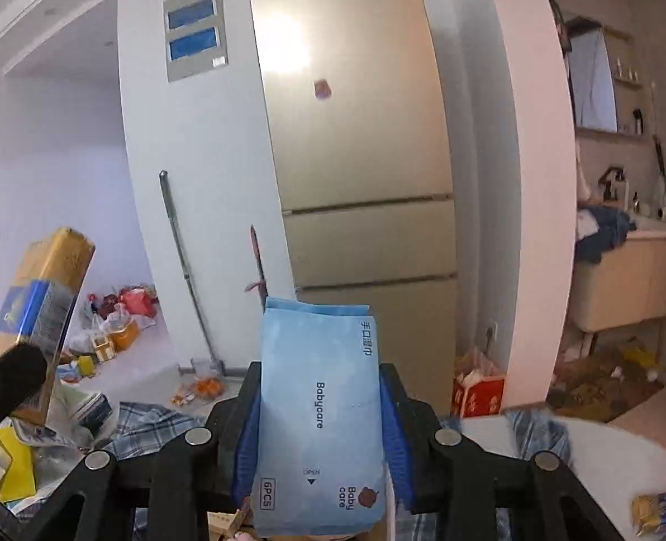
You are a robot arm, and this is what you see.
- Roughly how far is the spot at (404, 288) from the spot at (386, 310) in the actual scene? A rough figure will do.
- That's roughly 0.09 meters.
- Please give distance of the spot at (583, 285) from the spot at (492, 145). A rough figure will do.
- Just about 0.66 meters.
- What's the range from the camera to the spot at (386, 310)? A rough figure will do.
- Roughly 1.09 meters from the viewpoint.
- What is the distance between the camera and the spot at (465, 128)? A rough figure will do.
- That's 1.36 meters.
